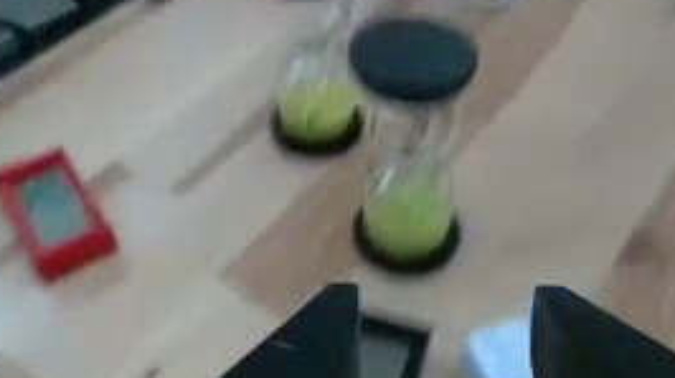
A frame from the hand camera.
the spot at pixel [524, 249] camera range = 35.2 cm
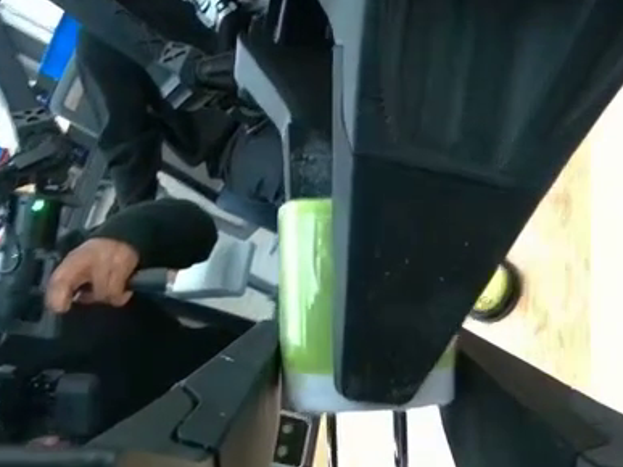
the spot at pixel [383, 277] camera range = 7.0 cm
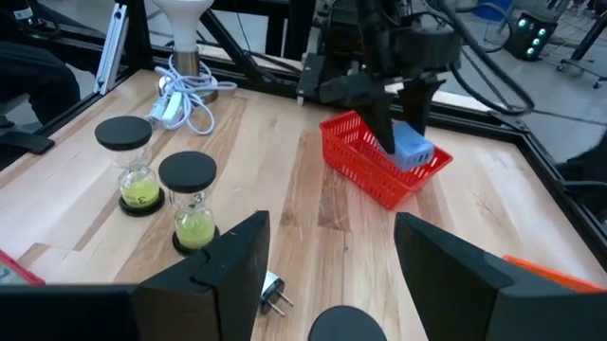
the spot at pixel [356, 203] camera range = 39.7 cm
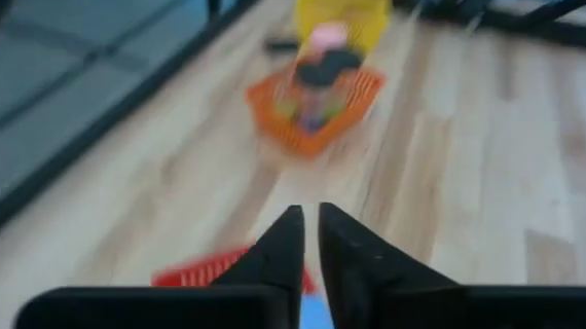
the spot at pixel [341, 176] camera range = 39.0 cm
